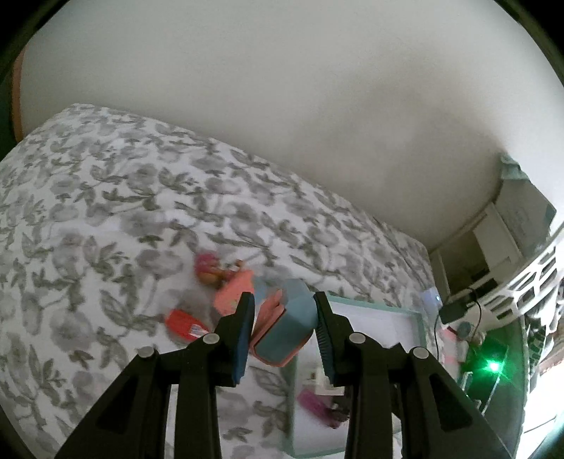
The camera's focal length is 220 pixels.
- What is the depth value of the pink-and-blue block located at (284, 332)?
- Approximately 10.1 cm
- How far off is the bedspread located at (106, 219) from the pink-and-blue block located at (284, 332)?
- Approximately 30.3 cm
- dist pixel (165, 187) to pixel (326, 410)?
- Approximately 42.3 cm
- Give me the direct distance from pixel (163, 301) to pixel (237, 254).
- Approximately 12.5 cm
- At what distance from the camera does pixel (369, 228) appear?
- Approximately 50.0 cm
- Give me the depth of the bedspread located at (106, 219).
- Approximately 24.0 cm
